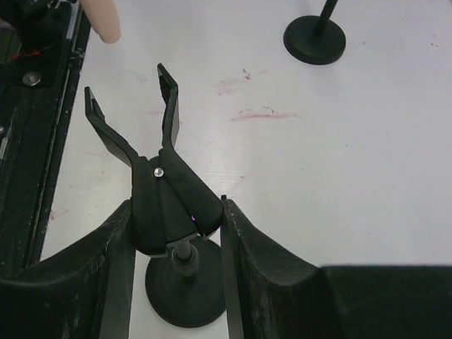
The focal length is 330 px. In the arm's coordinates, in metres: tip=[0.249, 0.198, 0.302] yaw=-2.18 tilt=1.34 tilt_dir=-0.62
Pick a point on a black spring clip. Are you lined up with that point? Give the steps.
Black spring clip: at (166, 192)
Where the gripper would land, going straight down: (180, 208)
Error right in the picture ≈ -0.006 m
Error up in the picture ≈ 0.002 m
Picture right, in the arm's axes = (cos(yaw), sin(yaw)) = (cos(-2.18), sin(-2.18)) = (-0.572, -0.820)
Picture up, in the arm's axes = (-sin(yaw), cos(yaw)) = (0.820, -0.572)
Move = error right × picture right + error up × picture up = -0.006 × (-0.572, -0.820) + 0.002 × (0.820, -0.572) = (0.005, 0.004) m
Goal = tip + move = (0.249, 0.198) + (0.005, 0.004) = (0.254, 0.202) m
Length of the move = √(0.005² + 0.004²) = 0.006 m
Lined up (within 0.02 m)? 0.006 < 0.02, so yes
